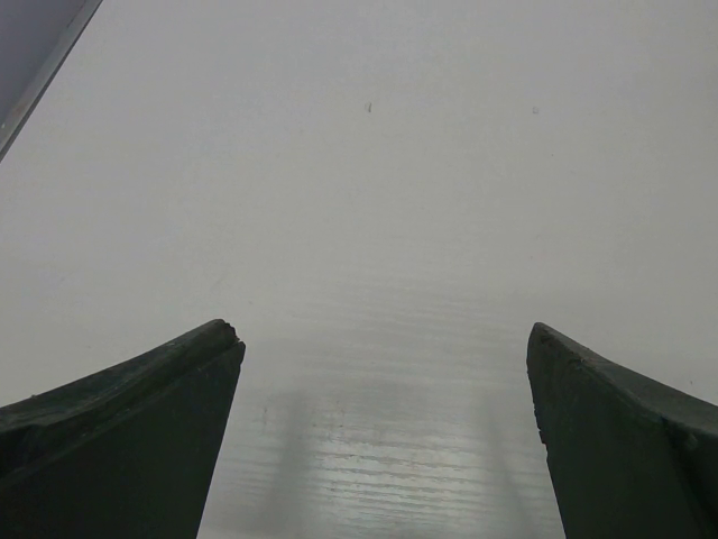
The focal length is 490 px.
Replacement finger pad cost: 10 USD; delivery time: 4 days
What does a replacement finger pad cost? 10 USD
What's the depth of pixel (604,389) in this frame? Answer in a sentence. It's about 92 millimetres away.
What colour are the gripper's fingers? Dark, almost black
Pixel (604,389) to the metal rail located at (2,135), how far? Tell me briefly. About 340 millimetres, straight-line.
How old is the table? I can't tell its age from the photo.
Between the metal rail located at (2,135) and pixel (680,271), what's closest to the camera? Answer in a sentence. Pixel (680,271) is in front.
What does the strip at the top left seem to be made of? Metal, by the look of it
